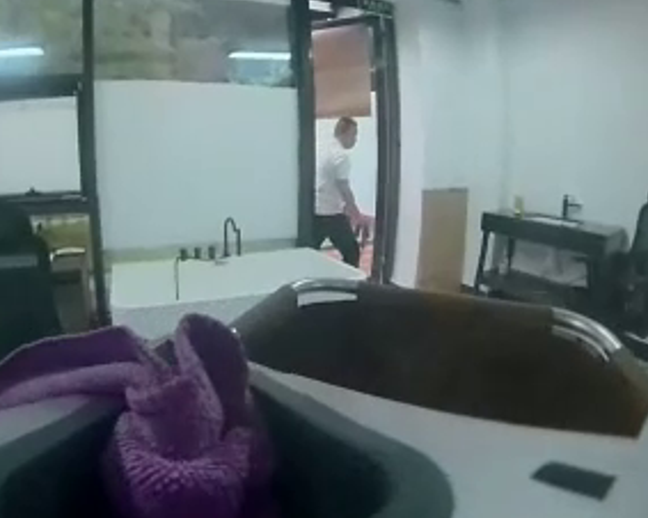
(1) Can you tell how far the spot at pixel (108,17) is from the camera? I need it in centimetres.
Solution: 161.5
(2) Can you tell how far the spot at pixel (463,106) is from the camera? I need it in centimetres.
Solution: 322.8
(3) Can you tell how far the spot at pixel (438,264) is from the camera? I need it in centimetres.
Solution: 355.9
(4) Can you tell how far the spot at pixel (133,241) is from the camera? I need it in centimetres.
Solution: 209.0
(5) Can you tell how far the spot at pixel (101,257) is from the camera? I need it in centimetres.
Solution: 198.3
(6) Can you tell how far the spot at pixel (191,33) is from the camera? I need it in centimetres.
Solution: 196.6
